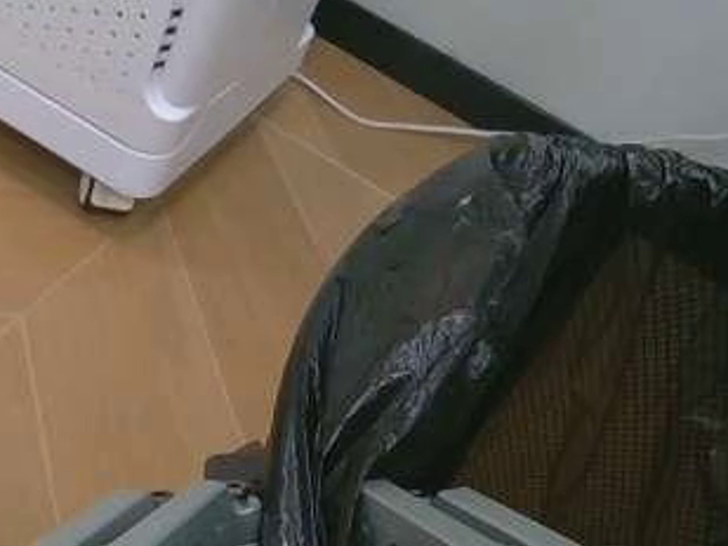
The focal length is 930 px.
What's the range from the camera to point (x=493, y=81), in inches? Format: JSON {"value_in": 43.6}
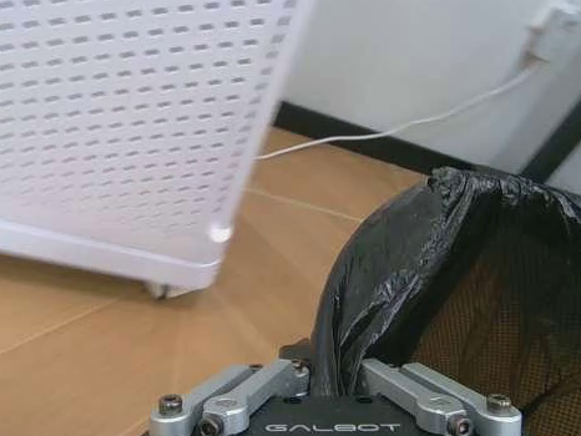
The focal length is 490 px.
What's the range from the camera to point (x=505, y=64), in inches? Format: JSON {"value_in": 37.5}
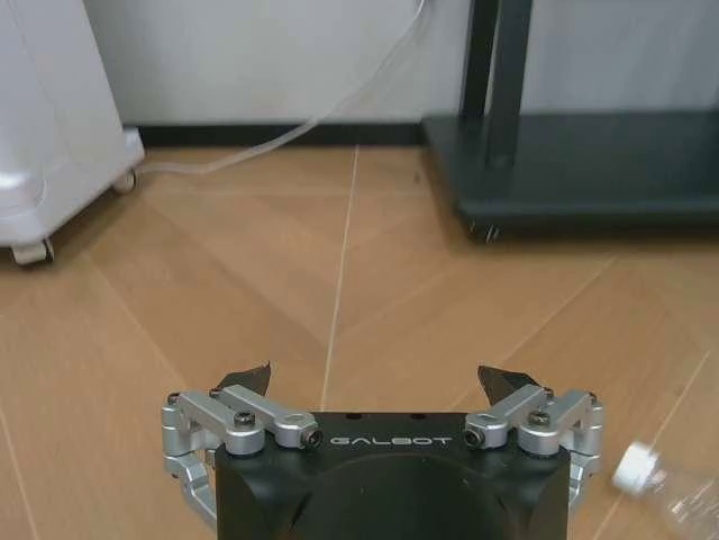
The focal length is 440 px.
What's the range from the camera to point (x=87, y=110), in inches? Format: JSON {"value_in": 25.5}
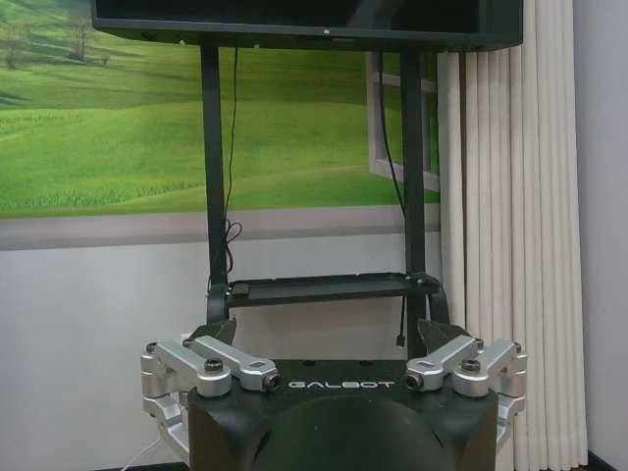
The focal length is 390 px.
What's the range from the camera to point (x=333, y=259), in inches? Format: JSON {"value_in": 43.9}
